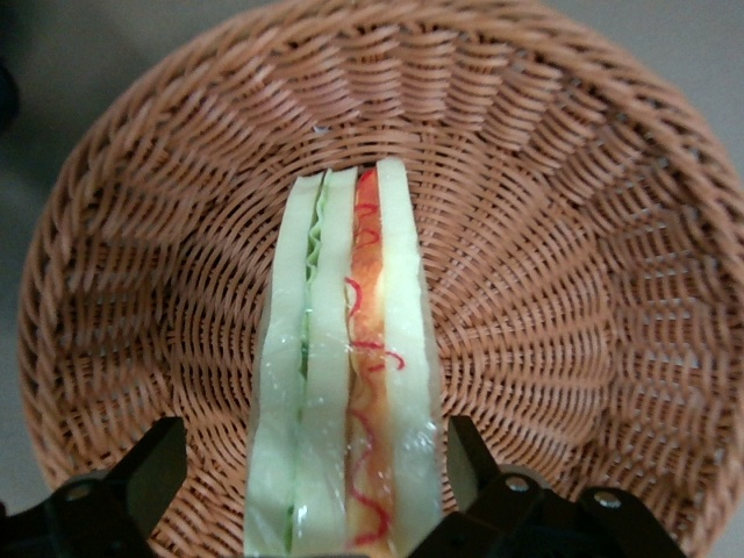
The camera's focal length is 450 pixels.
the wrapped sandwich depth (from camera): 11.9 cm
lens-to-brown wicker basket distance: 20.0 cm
